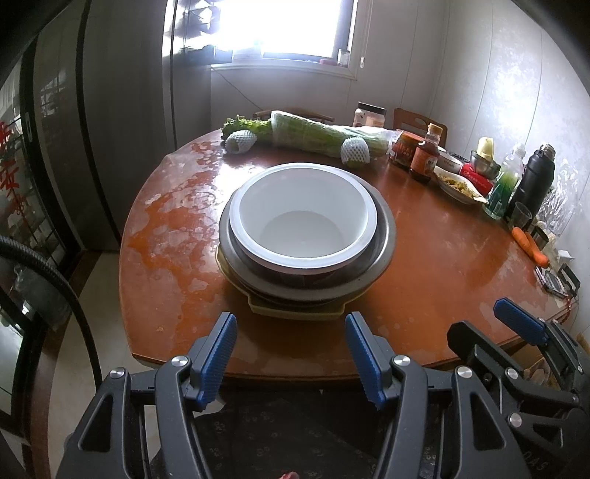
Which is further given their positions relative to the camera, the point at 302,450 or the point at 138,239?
the point at 138,239

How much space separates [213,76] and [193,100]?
355 mm

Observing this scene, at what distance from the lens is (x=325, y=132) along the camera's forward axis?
44.2cm

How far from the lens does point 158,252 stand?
0.752 ft

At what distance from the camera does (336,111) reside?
125.4cm

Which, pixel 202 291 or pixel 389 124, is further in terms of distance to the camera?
pixel 389 124

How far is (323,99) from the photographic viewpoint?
119.7 cm

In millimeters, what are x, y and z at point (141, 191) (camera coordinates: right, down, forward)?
(-266, -117, 322)

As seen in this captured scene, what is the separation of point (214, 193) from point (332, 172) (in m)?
0.210

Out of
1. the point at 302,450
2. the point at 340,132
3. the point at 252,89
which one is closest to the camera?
the point at 302,450

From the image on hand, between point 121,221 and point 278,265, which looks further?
point 121,221

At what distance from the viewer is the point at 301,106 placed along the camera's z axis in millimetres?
1228

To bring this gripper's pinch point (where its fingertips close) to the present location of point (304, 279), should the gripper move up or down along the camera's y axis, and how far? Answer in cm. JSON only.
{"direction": "up", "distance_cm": 2.1}

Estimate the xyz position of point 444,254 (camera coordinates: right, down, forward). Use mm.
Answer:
(231, -5, 289)

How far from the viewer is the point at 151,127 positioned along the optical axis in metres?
0.674

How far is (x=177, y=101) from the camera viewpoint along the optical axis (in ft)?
2.348

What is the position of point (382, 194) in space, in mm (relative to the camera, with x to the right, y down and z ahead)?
(168, -119, 391)

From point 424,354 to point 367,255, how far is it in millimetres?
121

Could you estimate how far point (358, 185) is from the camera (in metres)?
0.177

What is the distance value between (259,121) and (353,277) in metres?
0.480

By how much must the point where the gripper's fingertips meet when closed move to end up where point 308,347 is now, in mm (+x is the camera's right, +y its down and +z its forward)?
(13, 40, 47)

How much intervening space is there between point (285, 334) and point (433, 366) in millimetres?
147

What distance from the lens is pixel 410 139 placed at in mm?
468

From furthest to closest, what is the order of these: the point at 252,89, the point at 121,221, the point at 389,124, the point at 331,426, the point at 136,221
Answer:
the point at 389,124, the point at 252,89, the point at 121,221, the point at 136,221, the point at 331,426

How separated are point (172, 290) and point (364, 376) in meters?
0.187

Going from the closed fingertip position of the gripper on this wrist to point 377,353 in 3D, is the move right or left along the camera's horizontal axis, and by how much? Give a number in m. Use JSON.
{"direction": "right", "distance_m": 0.035}

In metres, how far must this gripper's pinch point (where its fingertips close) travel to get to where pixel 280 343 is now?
0.060
